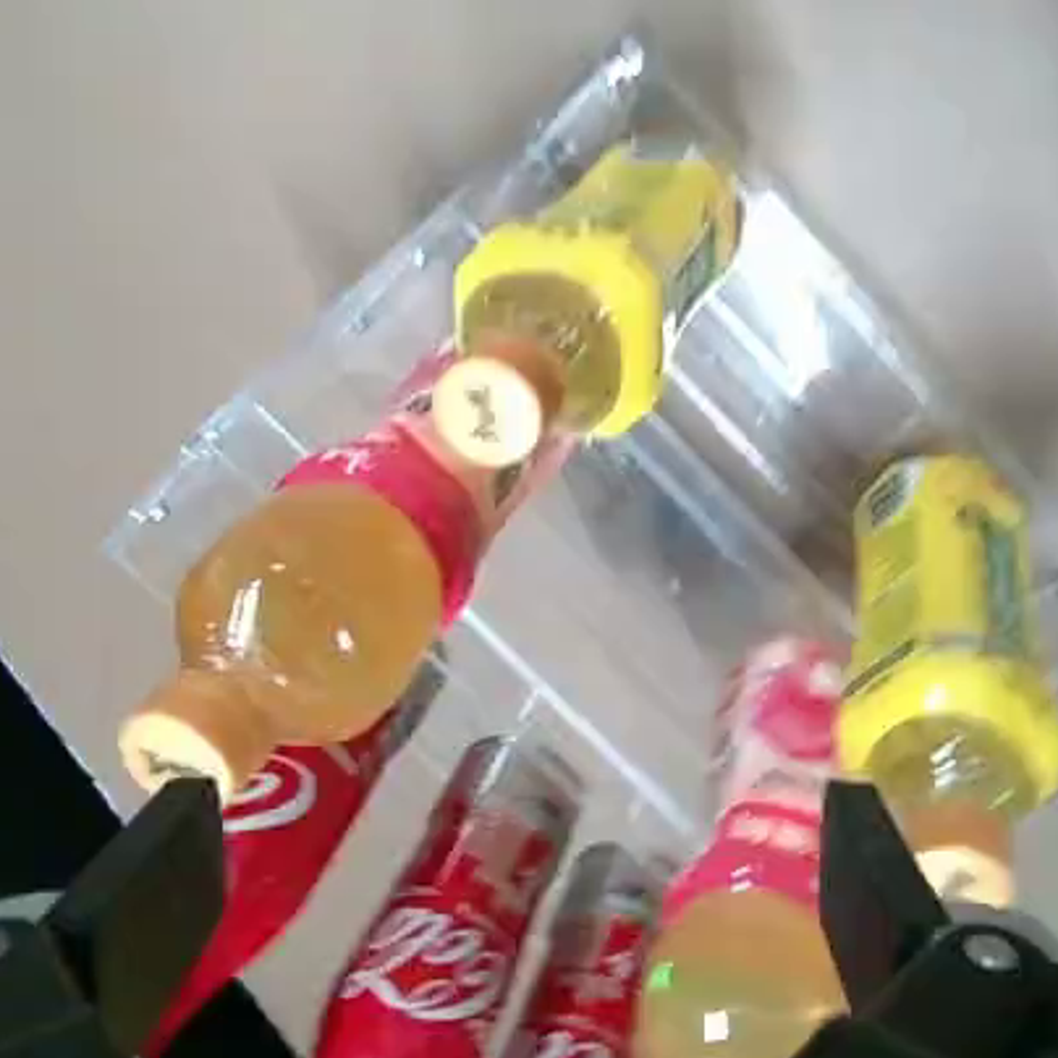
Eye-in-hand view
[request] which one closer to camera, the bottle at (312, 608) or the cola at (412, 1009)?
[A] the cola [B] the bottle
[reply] [B]
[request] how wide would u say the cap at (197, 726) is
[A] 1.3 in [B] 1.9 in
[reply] [A]
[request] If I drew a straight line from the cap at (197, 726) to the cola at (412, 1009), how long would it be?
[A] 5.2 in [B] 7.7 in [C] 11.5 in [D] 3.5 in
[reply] [A]
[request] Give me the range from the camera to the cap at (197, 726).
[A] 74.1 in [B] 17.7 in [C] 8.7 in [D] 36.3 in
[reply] [C]
